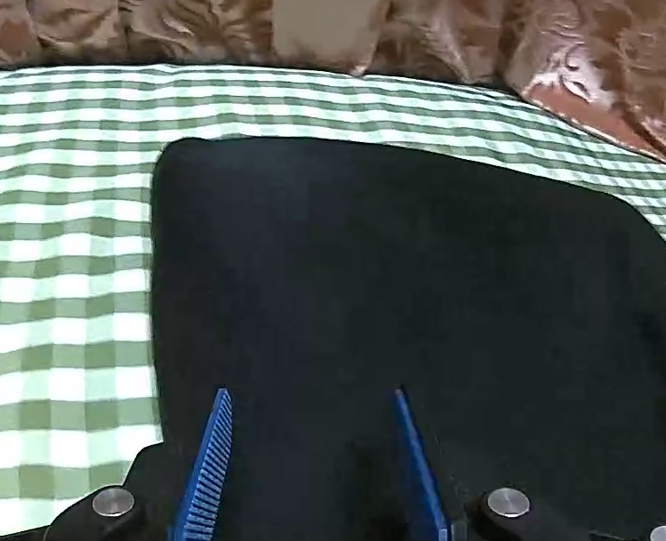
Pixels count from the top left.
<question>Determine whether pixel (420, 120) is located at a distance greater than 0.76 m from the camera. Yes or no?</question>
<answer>no</answer>
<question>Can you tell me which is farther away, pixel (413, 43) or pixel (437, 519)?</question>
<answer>pixel (413, 43)</answer>
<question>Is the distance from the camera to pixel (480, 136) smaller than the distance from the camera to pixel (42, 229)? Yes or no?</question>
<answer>no</answer>
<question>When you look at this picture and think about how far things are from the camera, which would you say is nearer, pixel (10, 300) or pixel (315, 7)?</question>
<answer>pixel (10, 300)</answer>
